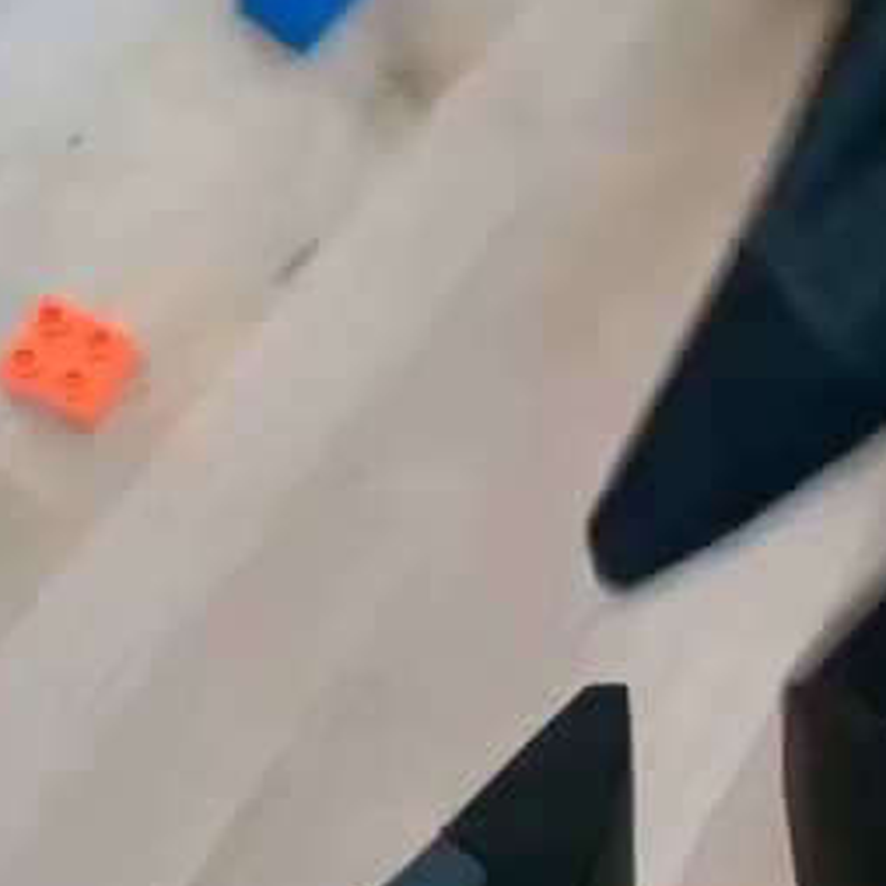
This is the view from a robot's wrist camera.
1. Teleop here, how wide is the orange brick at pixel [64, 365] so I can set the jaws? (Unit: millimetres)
37
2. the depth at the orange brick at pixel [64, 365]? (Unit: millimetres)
374
